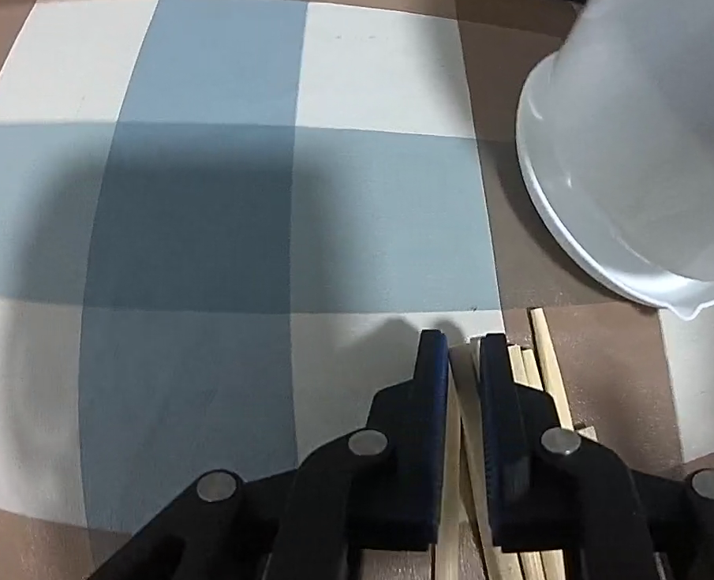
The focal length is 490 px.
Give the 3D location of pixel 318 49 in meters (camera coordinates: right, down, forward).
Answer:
(-0.017, -0.085, 0.159)

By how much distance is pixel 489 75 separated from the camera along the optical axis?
164 millimetres

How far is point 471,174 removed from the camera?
6.02 inches

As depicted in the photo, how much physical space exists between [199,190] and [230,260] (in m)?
0.024

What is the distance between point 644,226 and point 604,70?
4.6 cm

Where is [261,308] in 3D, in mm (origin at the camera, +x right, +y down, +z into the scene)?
(-27, 6, 134)

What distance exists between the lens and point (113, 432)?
11.7 centimetres

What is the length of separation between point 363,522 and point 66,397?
9.5 cm

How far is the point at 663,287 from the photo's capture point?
136 mm

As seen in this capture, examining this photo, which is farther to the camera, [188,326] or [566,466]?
[188,326]

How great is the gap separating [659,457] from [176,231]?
168 millimetres

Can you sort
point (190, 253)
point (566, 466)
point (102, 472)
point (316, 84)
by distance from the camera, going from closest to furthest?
point (566, 466), point (102, 472), point (190, 253), point (316, 84)

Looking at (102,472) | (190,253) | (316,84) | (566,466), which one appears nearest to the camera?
(566,466)

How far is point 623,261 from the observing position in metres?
0.133

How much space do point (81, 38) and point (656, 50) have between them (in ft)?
0.621

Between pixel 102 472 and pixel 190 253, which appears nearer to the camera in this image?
pixel 102 472

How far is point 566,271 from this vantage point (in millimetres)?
147

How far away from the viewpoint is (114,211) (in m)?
0.133

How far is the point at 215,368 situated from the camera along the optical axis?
0.128 metres

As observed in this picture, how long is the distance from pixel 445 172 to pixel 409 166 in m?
0.012

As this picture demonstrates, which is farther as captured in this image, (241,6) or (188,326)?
(241,6)

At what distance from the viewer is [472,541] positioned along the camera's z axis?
4.69 inches

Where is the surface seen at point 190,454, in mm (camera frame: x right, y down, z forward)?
(-46, 44, 120)
